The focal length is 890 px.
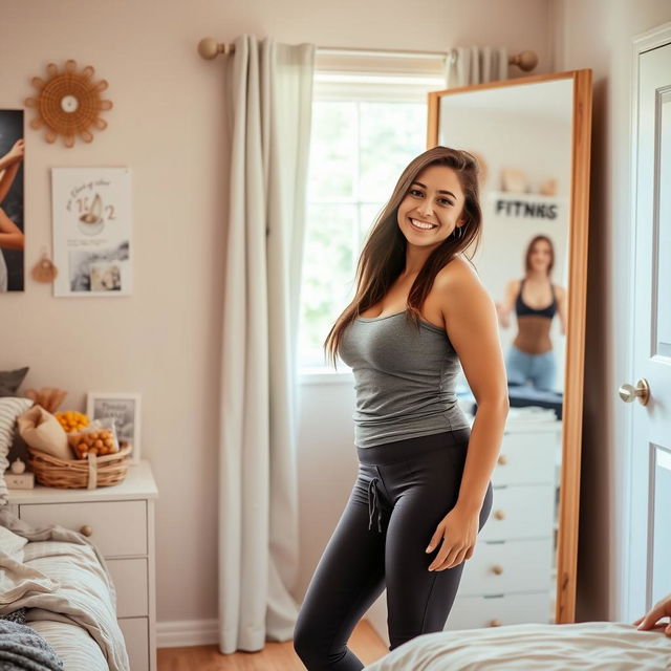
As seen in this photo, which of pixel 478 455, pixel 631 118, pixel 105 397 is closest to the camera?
pixel 478 455

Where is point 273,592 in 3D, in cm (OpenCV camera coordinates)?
(-23, 94, 324)

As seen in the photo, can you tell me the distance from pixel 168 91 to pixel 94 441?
4.04 ft

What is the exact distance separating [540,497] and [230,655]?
122cm

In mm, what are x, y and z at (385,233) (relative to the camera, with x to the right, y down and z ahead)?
(118, -242, 2111)

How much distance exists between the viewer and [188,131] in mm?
3119

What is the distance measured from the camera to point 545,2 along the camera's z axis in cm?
329

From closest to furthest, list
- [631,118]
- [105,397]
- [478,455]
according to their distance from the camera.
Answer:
[478,455] → [631,118] → [105,397]

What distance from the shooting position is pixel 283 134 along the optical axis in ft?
10.3

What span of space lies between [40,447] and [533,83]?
6.53 ft

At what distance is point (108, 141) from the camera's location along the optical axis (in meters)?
3.07

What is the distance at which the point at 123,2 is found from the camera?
304 cm

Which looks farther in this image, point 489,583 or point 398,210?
point 489,583

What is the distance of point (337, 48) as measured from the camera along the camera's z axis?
3143 millimetres

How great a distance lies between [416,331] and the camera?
6.14 ft

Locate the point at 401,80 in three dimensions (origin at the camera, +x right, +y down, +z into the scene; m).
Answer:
(0.24, -0.94, 3.28)

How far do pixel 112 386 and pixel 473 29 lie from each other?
1830 millimetres

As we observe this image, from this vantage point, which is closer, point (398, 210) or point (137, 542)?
point (398, 210)

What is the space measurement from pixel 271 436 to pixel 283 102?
3.86ft

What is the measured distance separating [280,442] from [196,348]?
17.7 inches

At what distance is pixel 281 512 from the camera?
10.6 feet

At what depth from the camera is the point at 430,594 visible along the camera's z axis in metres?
1.84

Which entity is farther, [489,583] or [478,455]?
[489,583]
